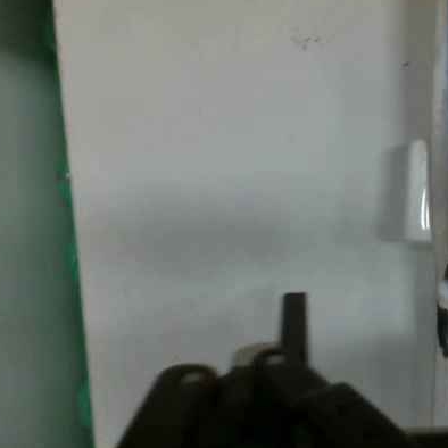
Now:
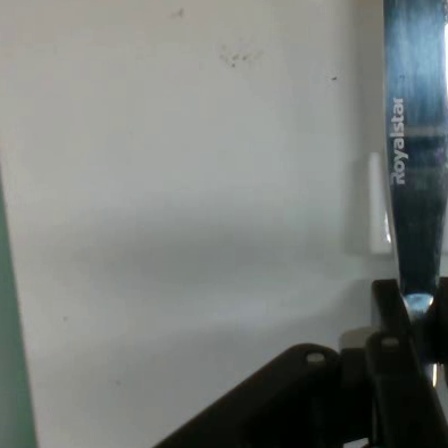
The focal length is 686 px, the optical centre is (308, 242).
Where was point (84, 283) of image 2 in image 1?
[146, 259]
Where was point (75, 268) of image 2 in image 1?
[137, 244]
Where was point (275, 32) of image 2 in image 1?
[348, 16]
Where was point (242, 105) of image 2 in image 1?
[311, 88]
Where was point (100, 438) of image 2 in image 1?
hidden
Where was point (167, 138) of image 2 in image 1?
[234, 118]
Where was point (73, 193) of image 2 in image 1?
[138, 170]
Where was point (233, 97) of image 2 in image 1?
[302, 79]
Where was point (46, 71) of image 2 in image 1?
[116, 47]
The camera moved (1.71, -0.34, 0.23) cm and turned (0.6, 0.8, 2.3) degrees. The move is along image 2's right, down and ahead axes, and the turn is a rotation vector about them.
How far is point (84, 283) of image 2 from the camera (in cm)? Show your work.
Same point in image 1: (146, 259)
Lens distortion: small
With the camera's turn undone = (146, 259) rotated by (-0.6, -0.8, -2.3) degrees = (137, 273)
Parallax in x = 137 − 84 = 53 px
Pixels from centre = 137 − 308 = -171 px
Depth = (focal length × move right − pixels from centre × move ahead) ÷ parallax = (686 × 1.71 − (-171) × 0.23) ÷ 53 = (1173.06 − (-39.33)) ÷ 53 = 1212.39 ÷ 53 = 22.9 cm
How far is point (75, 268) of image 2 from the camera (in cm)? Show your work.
Same point in image 1: (137, 244)
Lens distortion: small
With the camera's turn undone = (137, 244) rotated by (-0.6, -0.8, -2.3) degrees = (127, 258)
Parallax in x = 127 − 75 = 52 px
Pixels from centre = 127 − 308 = -181 px
Depth = (focal length × move right − pixels from centre × move ahead) ÷ parallax = (686 × 1.71 − (-181) × 0.23) ÷ 52 = (1173.06 − (-41.63)) ÷ 52 = 1214.69 ÷ 52 = 23.4 cm
